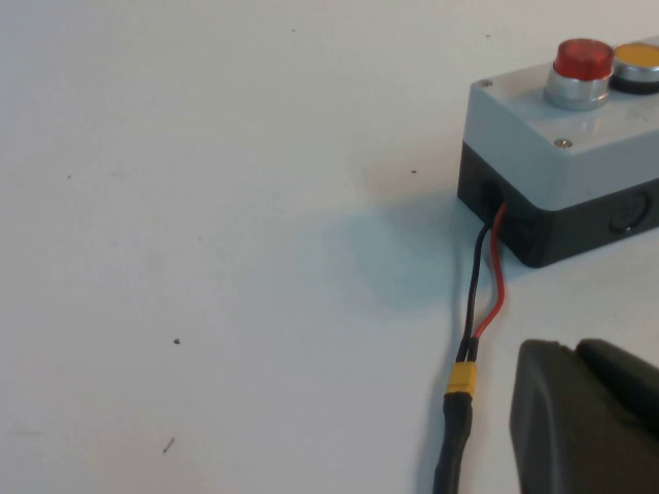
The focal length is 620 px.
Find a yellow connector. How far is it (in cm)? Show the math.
Pixel: (462, 381)
Endpoints: (450, 376), (476, 380)
Size in pixels = √((476 − 450)² + (380 − 376)²) = 26 px
Actual size ≈ 1.0 cm
Distance from the camera = focal length × actual size / size in pixels = 620 × 1.0 / 26 = 23.8 cm
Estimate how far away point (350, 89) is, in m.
0.46
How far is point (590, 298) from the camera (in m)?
0.29
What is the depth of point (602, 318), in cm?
28.4
